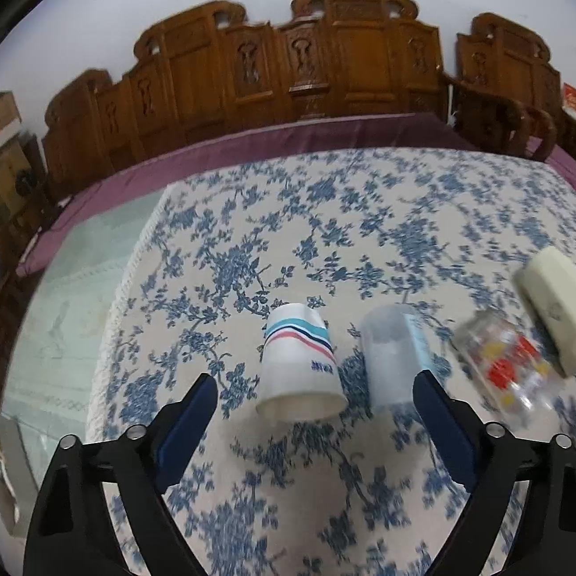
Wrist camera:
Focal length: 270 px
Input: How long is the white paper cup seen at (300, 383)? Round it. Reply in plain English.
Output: Along its longest axis, the white paper cup seen at (300, 383) measures 10 cm.
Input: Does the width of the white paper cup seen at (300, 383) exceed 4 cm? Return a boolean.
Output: true
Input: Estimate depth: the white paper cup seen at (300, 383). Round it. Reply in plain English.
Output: Looking through the camera, the white paper cup seen at (300, 383) is about 18 cm away.
